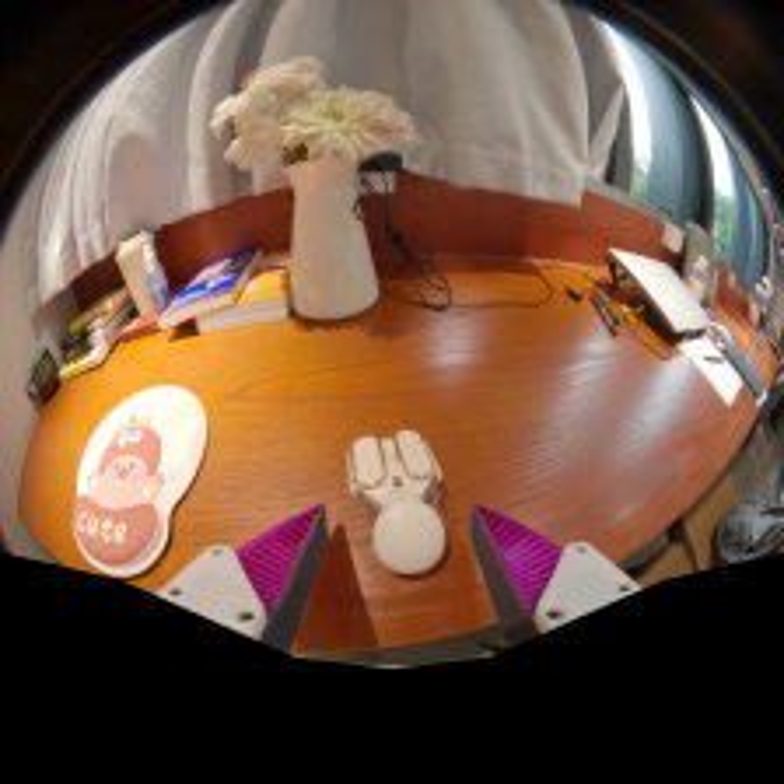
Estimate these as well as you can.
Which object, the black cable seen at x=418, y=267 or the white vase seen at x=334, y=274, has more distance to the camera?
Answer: black cable
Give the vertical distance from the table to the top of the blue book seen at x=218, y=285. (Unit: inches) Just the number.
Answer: 2.5
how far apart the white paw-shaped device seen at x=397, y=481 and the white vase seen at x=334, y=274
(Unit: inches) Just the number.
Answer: 10.9
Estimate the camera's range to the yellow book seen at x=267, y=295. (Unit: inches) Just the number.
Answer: 15.3
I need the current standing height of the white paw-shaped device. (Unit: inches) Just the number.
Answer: 1.6
